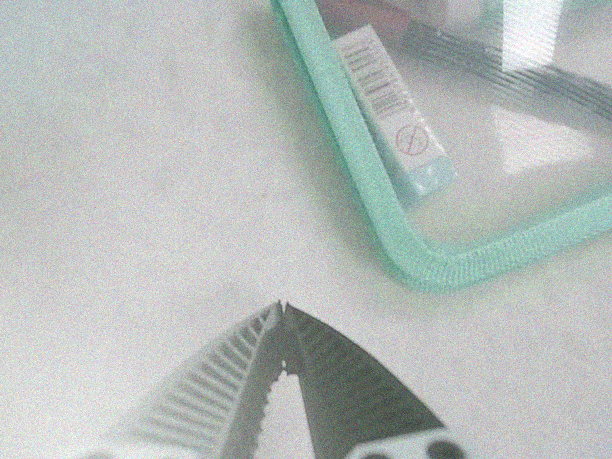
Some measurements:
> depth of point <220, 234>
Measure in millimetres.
~182 mm.
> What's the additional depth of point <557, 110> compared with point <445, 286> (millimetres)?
~28 mm.
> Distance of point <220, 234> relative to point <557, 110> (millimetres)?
~168 mm.
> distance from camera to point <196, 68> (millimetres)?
~196 mm.
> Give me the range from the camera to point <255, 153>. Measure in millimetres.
~190 mm.
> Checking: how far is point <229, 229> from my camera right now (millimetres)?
~183 mm.
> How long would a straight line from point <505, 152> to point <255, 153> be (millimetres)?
~115 mm.
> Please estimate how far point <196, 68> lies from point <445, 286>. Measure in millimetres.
~145 mm.
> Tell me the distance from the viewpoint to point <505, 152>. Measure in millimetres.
~201 mm.
